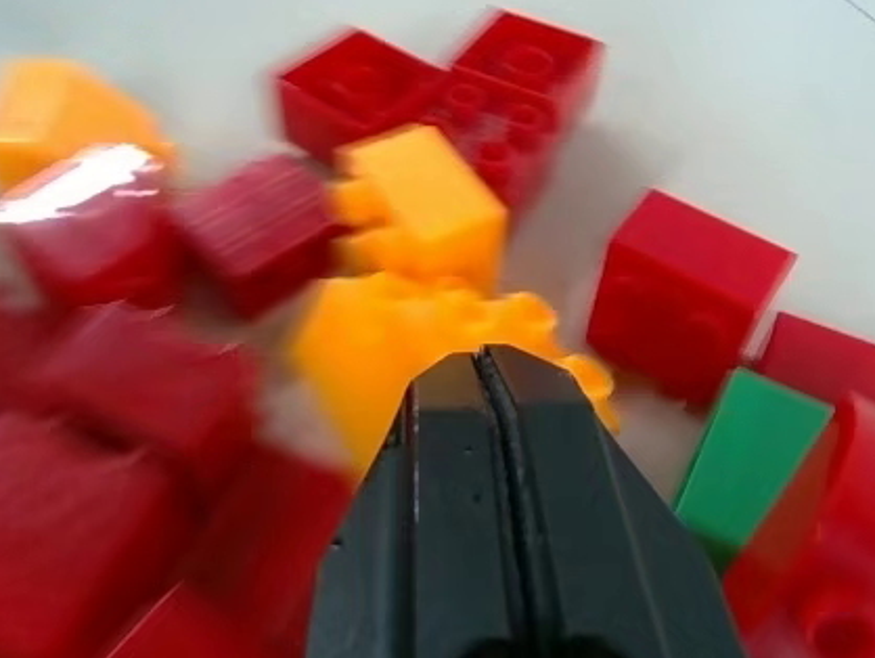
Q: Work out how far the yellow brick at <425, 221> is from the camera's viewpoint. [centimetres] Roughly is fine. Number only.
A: 15
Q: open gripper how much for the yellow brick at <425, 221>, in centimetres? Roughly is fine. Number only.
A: 3
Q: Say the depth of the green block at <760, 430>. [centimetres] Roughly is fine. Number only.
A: 13
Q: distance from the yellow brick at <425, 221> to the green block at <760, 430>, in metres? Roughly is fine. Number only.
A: 0.07
